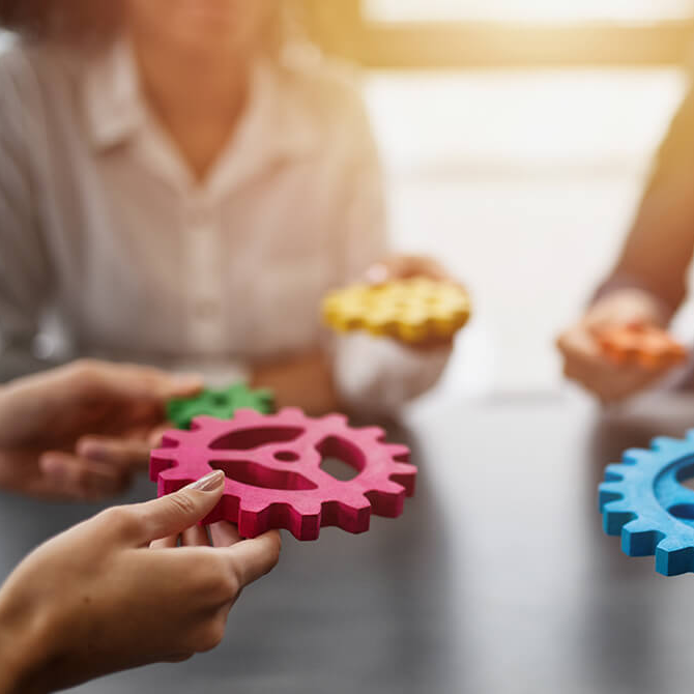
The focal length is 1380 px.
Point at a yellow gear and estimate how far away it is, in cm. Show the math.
Pixel: (400, 309)
Opposite edges: (322, 309), (468, 309)
Apparent size = 468 - 322 = 146 px
Actual size ≈ 9.4 cm
Depth = focal length × actual size / apparent size = 1380 × 9.4 / 146 = 88.8 cm
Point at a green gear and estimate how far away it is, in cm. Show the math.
Pixel: (219, 403)
Opposite edges: (167, 412), (271, 396)
Apparent size = √((271 - 167)² + (412 - 396)²) = 105 px
Actual size ≈ 6.4 cm
Depth = focal length × actual size / apparent size = 1380 × 6.4 / 105 = 84.1 cm
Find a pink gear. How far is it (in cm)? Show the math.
Pixel: (288, 470)
Opposite edges: (150, 456), (411, 485)
Apparent size = √((411 - 150)² + (485 - 456)²) = 263 px
Actual size ≈ 13.3 cm
Depth = focal length × actual size / apparent size = 1380 × 13.3 / 263 = 69.8 cm
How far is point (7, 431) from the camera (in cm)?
84.9
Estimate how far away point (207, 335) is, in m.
1.141
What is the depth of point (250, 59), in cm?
116.6
